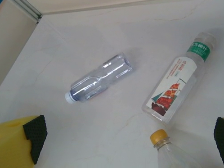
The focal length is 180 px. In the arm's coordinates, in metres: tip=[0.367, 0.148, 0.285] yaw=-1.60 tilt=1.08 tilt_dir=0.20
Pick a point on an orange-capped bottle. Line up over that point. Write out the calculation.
Orange-capped bottle: pixel (173, 151)
Where the gripper would land: (187, 157)
Error right in the picture ~ -0.021 m
Error up in the picture ~ 0.008 m
Picture right, in the arm's axes = (cos(yaw), sin(yaw)) = (cos(-1.60), sin(-1.60)) = (-0.029, -1.000)
Picture up, in the arm's axes = (-sin(yaw), cos(yaw)) = (1.000, -0.029)
Move = error right * picture right + error up * picture up = -0.021 * (-0.029, -1.000) + 0.008 * (1.000, -0.029) = (0.009, 0.021) m
Goal = tip + move = (0.367, 0.148) + (0.009, 0.021) = (0.376, 0.169) m
Length of the move = sqrt(0.009**2 + 0.021**2) = 0.023 m
Lined up to begin with (within 0.02 m)? 0.023 >= 0.02, so no
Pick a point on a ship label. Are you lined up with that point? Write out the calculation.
Ship label: pixel (178, 84)
Where the gripper would land: (187, 157)
Error right in the picture ~ 0.006 m (measured in the arm's xy plane; from this camera angle, the point appears left of the landing spot)
Error up in the picture ~ 0.112 m
Picture right, in the arm's axes = (cos(yaw), sin(yaw)) = (cos(-1.60), sin(-1.60)) = (-0.029, -1.000)
Picture up, in the arm's axes = (-sin(yaw), cos(yaw)) = (1.000, -0.029)
Move = error right * picture right + error up * picture up = 0.006 * (-0.029, -1.000) + 0.112 * (1.000, -0.029) = (0.112, -0.009) m
Goal = tip + move = (0.367, 0.148) + (0.112, -0.009) = (0.479, 0.139) m
Length of the move = sqrt(0.112**2 + (-0.009)**2) = 0.112 m
Lined up (within 0.02 m)? 0.112 >= 0.02, so no
